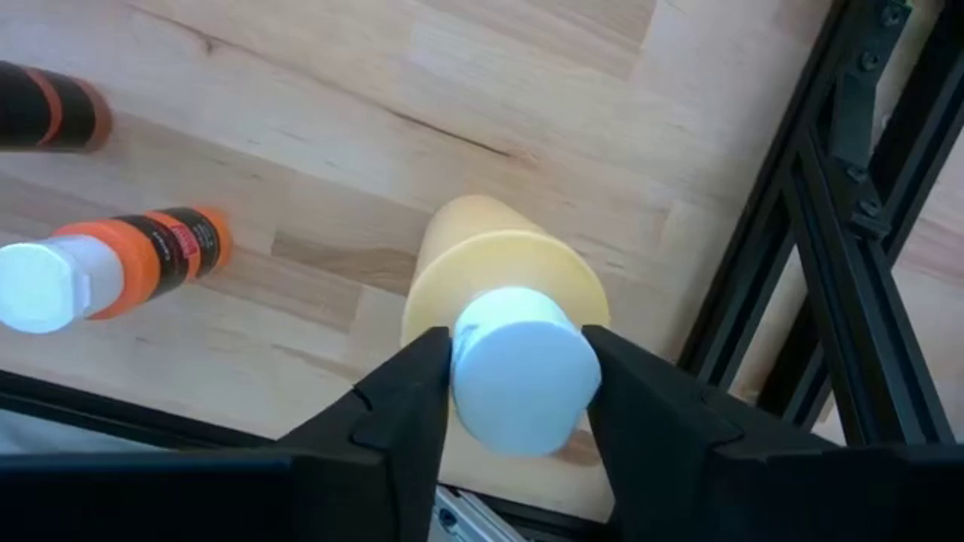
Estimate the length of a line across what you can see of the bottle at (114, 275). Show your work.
Physical span ≈ 3.2 cm
Edge pixels: (101, 220), (124, 312)
Span in pixels = √((124 - 101)² + (312 - 220)²) = 95 px
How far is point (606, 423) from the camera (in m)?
0.09
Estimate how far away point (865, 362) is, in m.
0.17
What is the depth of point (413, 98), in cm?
22.9
